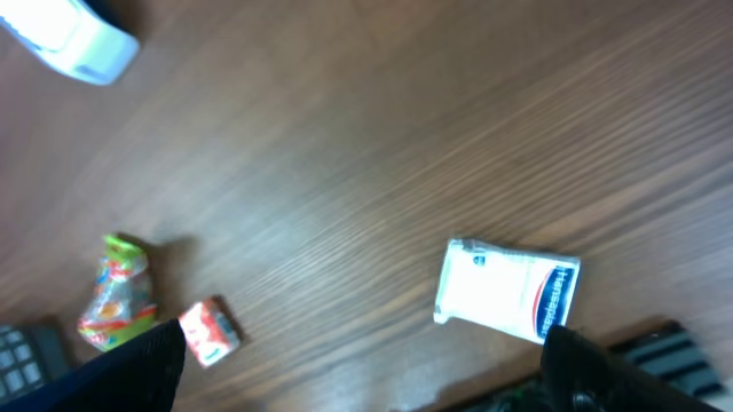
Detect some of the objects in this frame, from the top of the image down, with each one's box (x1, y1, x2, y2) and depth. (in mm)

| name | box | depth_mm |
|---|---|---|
| white plastic device | [0, 0, 140, 85] | 437 |
| colorful candy wrapper | [78, 236, 157, 351] | 450 |
| colorful candy wrapper | [179, 299, 241, 367] | 454 |

